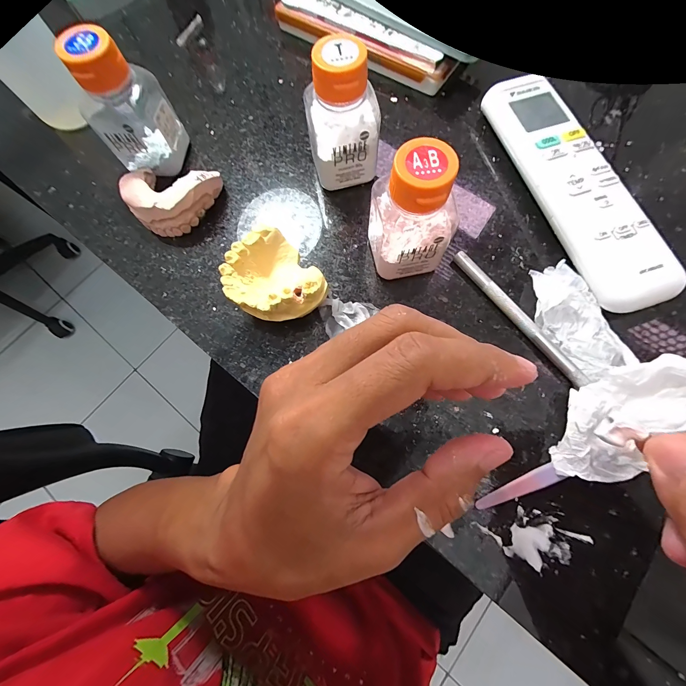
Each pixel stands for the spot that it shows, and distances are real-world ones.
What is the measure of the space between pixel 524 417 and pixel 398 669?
0.358 meters

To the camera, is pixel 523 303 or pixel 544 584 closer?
pixel 544 584

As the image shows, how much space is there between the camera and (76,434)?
35.3 cm

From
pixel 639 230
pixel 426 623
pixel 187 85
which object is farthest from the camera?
pixel 426 623

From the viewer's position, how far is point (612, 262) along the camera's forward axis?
0.176 meters

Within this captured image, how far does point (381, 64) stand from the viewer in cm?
23.5

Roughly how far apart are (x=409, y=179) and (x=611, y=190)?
14.8 cm

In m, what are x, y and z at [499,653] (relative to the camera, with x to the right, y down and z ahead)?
(0.377, 0.751, 0.727)

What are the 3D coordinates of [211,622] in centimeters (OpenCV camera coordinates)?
(-10.3, 21.9, 23.6)

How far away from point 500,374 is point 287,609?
1.128ft

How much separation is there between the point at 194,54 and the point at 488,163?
0.271 meters

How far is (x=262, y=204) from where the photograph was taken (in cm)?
21.8

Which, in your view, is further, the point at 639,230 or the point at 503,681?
the point at 503,681

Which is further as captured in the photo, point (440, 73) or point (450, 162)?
point (440, 73)

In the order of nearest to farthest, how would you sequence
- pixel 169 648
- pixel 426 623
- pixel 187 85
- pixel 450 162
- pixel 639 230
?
pixel 450 162 < pixel 639 230 < pixel 169 648 < pixel 187 85 < pixel 426 623

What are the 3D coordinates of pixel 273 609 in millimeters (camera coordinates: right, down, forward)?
(-66, 253, 286)

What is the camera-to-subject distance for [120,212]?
217 millimetres

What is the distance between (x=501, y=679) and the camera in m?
0.696

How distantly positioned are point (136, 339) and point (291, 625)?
41.28 inches

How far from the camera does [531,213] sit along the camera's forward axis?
20.7 centimetres

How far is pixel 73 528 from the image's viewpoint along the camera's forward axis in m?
0.230

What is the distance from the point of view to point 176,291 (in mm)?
202

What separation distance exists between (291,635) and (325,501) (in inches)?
11.25
